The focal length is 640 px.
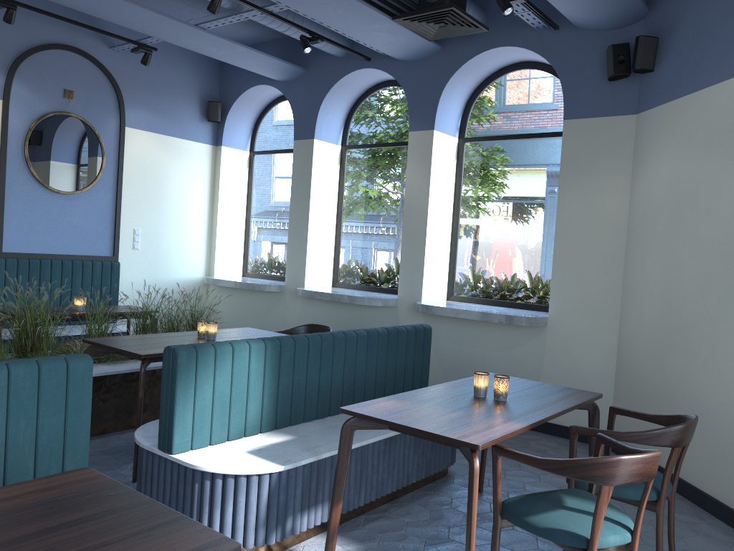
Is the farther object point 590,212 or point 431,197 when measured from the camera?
point 431,197

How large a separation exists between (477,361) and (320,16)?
3326mm

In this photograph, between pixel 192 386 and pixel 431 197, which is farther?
pixel 431 197

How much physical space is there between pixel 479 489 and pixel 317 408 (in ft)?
3.82

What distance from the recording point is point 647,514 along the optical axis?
3795 mm

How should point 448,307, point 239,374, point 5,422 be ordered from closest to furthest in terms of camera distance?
point 5,422 < point 239,374 < point 448,307

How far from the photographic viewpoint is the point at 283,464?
9.60ft

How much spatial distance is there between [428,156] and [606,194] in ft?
5.88

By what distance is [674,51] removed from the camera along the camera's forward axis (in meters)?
4.59

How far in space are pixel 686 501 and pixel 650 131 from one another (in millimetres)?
2647

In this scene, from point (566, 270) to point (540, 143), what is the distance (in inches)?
54.6

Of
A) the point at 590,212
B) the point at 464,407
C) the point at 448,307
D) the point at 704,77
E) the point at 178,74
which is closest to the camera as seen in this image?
the point at 464,407

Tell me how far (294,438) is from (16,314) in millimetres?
2447

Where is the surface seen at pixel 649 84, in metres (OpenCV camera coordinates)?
(2.17, -1.47, 4.88)

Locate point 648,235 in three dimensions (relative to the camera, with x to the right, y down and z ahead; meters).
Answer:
(2.11, -0.30, 4.77)

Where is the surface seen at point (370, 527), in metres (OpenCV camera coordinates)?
(0.02, 1.33, 3.36)

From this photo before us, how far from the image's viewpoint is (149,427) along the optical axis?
11.0ft

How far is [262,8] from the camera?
5477mm

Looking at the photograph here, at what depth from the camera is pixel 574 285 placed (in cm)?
533

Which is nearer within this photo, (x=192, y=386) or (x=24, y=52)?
(x=192, y=386)

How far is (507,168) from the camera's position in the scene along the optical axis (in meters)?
6.26

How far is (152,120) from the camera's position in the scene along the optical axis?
24.5ft

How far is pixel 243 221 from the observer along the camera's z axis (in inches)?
336
